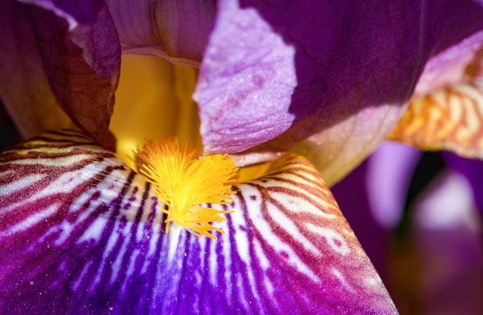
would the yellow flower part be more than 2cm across no
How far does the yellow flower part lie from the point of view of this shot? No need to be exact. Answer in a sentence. Measured from the camera, the yellow flower part is 11cm away.
